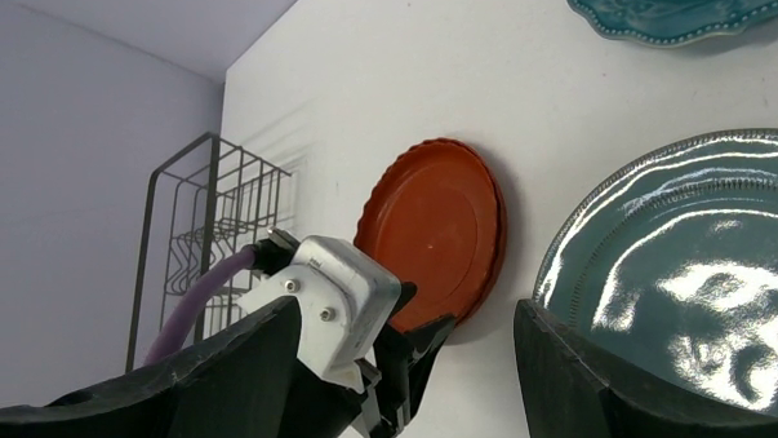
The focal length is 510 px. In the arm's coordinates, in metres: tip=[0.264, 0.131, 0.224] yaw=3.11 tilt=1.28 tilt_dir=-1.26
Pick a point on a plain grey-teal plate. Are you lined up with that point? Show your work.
Plain grey-teal plate: at (687, 265)
Going straight down, the gripper lands at: (691, 344)
Offset right in the image: about 0.004 m
Offset up in the image: about 0.044 m
Image right, in the arm's axes = (cos(yaw), sin(yaw)) = (cos(3.11), sin(3.11)) = (-1.000, 0.032)
Image up, in the arm's axes = (-sin(yaw), cos(yaw)) = (-0.032, -1.000)
Move = offset right * image right + offset up * image up = 0.004 * (-1.000, 0.032) + 0.044 * (-0.032, -1.000) = (-0.005, -0.044) m
New position = tip + move = (0.264, 0.131) + (-0.005, -0.044) = (0.259, 0.087) m
Length of the move = sqrt((-0.005)^2 + (-0.044)^2) = 0.044 m
Lined up (within 0.02 m)? 0.044 >= 0.02, so no
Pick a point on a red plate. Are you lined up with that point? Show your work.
Red plate: at (434, 220)
Going straight down, the gripper lands at: (691, 344)
Offset right in the image: about -0.200 m
Offset up in the image: about 0.116 m
Image right, in the arm's axes = (cos(yaw), sin(yaw)) = (cos(3.11), sin(3.11)) = (-1.000, 0.032)
Image up, in the arm's axes = (-sin(yaw), cos(yaw)) = (-0.032, -1.000)
Move = offset right * image right + offset up * image up = -0.200 * (-1.000, 0.032) + 0.116 * (-0.032, -1.000) = (0.196, -0.122) m
New position = tip + move = (0.264, 0.131) + (0.196, -0.122) = (0.460, 0.009) m
Length of the move = sqrt(0.196^2 + (-0.122)^2) = 0.231 m
Lined up (within 0.02 m)? 0.231 >= 0.02, so no
